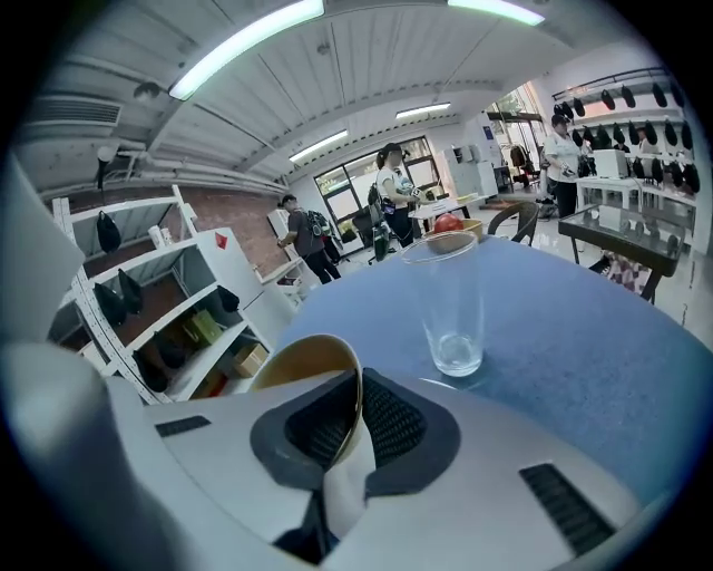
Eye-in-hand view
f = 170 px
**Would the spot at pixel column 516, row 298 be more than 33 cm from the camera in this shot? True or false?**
false

